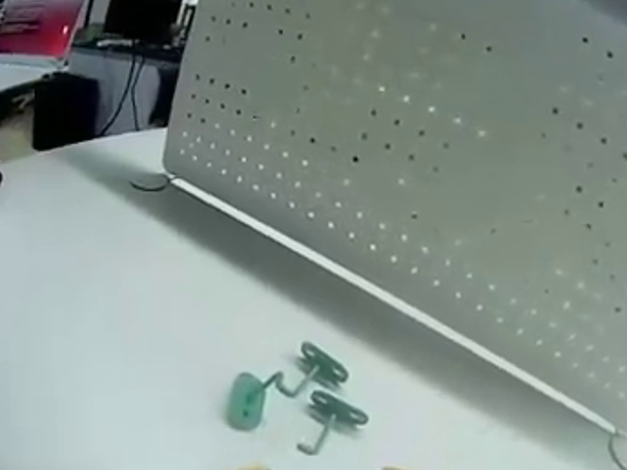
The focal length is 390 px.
**Range to pixel (x=197, y=419)?
1) 475 mm
2) 221 mm
3) 1021 mm
4) 103 mm**
2)

**From where this photo was taken, how far away is the green hooks at (x=339, y=412)?
1) 491 mm
2) 251 mm**
2)

**Check which of pixel (x=152, y=296) and pixel (x=73, y=62) is farther from the camera.
1) pixel (x=73, y=62)
2) pixel (x=152, y=296)**
1)

**From the camera, how far is pixel (x=73, y=465)?
1) 280 mm
2) 161 mm**
2)

**Tell me how far into the scene the pegboard at (x=480, y=153) sits, measured from the camera.
1) 212 mm
2) 324 mm
3) 138 mm
4) 90 mm**
2)

**What is the depth value of pixel (x=210, y=22)?
1) 415 mm
2) 256 mm**
1)

**Tell me the distance from the viewpoint to pixel (x=573, y=294).
1) 153 mm
2) 310 mm**
2)

**depth from camera for pixel (x=571, y=221)
1) 297 mm
2) 200 mm**
1)

